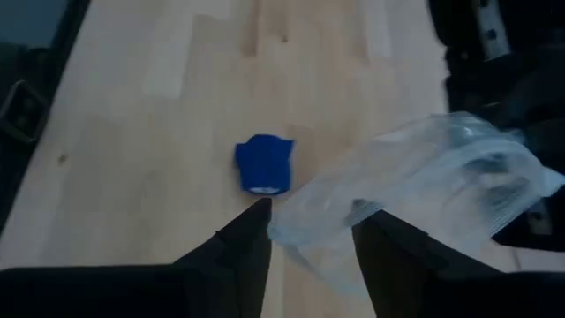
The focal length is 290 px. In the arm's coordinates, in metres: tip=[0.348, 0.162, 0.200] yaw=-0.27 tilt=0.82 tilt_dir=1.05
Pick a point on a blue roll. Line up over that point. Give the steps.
Blue roll: at (263, 165)
Going straight down, the gripper lands at: (243, 259)
Error right in the picture ≈ 0.012 m
Error up in the picture ≈ 0.089 m
Picture right, in the arm's axes = (cos(yaw), sin(yaw)) = (cos(-0.27), sin(-0.27)) = (0.964, -0.267)
Picture up, in the arm's axes = (-sin(yaw), cos(yaw)) = (0.267, 0.964)
Move = error right × picture right + error up × picture up = 0.012 × (0.964, -0.267) + 0.089 × (0.267, 0.964) = (0.035, 0.083) m
New position = tip + move = (0.348, 0.162) + (0.035, 0.083) = (0.383, 0.245) m
Length of the move = √(0.035² + 0.083²) = 0.090 m
Already lined up (within 0.02 m)? 0.090 ≥ 0.02, so no
